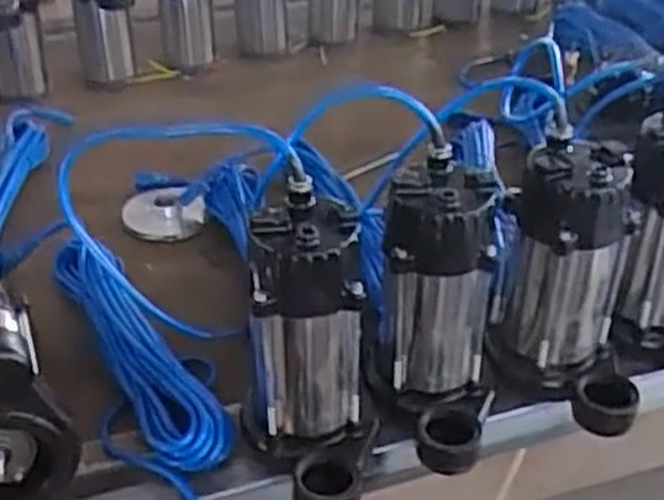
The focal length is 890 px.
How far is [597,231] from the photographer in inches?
30.24

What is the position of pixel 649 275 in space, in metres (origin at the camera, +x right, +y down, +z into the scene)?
(0.308, 0.025, 0.875)

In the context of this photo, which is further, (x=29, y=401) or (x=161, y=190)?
(x=161, y=190)

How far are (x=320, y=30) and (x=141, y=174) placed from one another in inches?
23.73

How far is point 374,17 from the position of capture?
178.1cm

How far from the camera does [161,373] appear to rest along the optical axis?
0.83m

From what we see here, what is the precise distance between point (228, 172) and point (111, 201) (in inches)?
7.39

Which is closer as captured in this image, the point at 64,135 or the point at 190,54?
the point at 64,135

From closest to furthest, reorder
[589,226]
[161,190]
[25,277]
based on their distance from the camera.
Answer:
[589,226]
[25,277]
[161,190]

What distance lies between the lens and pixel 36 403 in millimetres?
699

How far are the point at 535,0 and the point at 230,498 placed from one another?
135.6 centimetres

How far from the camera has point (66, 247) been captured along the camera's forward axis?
0.97 metres

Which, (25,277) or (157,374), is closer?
(157,374)

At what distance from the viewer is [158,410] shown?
82.0 centimetres

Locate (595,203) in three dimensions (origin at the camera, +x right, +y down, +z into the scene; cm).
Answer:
(22.2, -4.0, 75.8)

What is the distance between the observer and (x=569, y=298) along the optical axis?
0.80 metres

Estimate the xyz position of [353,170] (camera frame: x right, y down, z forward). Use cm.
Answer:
(3.0, -11.0, 123.8)

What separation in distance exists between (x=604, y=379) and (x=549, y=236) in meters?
0.17

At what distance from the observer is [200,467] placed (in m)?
0.78

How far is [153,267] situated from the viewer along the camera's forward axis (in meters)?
1.02

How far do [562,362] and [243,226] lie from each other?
1.384ft

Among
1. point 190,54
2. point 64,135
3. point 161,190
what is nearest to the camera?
point 161,190

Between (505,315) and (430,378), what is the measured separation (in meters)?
0.11
